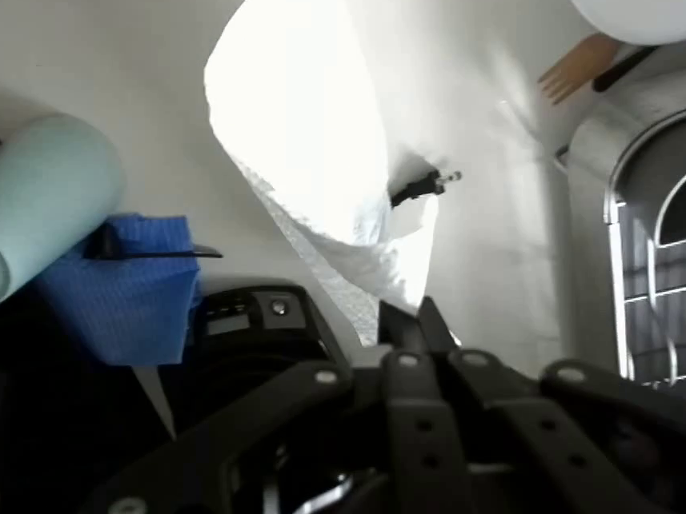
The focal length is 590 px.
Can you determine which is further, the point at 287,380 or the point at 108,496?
the point at 287,380

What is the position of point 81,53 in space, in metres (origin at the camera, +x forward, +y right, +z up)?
(0.421, -0.192, 0.149)

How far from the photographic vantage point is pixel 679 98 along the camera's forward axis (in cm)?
33.9

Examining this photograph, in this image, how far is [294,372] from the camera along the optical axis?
0.122 m

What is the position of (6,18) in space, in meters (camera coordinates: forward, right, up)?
(0.407, -0.240, 0.170)

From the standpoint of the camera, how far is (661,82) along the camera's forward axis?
0.376 metres

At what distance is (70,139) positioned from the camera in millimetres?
421

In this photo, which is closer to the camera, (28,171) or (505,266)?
(28,171)

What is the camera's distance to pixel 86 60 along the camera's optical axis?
0.423m

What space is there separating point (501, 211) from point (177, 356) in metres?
0.295

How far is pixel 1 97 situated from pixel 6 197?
0.136m

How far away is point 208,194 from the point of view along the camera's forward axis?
479 mm

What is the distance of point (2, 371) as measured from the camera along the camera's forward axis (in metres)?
0.531

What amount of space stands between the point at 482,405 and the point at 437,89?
36.2cm

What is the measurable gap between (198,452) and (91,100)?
1.347ft

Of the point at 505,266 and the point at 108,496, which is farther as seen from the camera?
the point at 505,266

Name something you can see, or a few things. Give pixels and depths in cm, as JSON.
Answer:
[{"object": "blue ribbed sheet", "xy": [123, 296], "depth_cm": 51.4}]

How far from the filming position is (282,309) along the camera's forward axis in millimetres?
504
